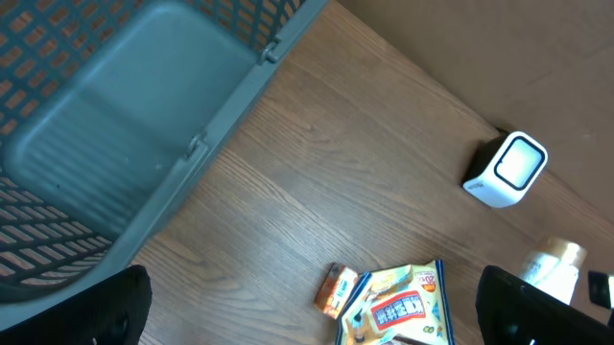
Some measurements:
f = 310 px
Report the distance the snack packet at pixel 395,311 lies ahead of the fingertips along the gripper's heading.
about 10.5 in
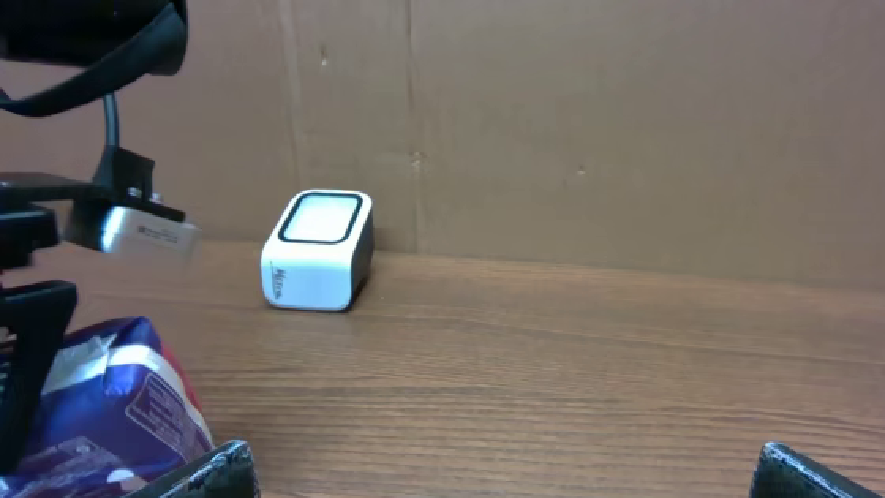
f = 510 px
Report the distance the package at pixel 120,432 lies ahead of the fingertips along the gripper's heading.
about 3.8 in
